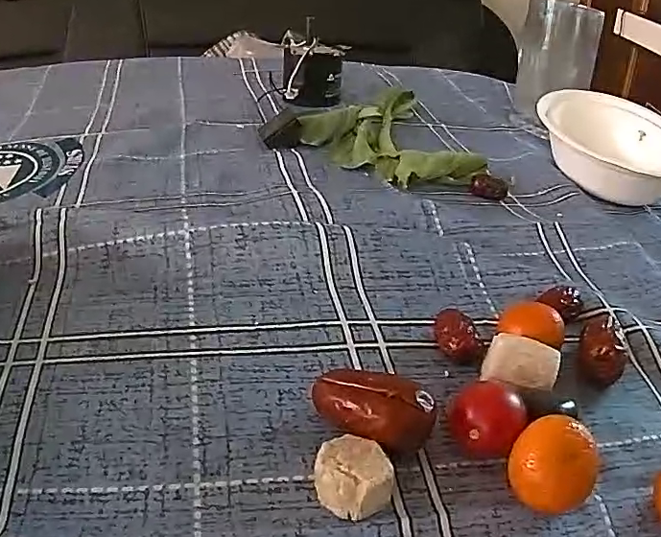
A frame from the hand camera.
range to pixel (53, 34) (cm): 122
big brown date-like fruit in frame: yes
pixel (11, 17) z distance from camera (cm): 119
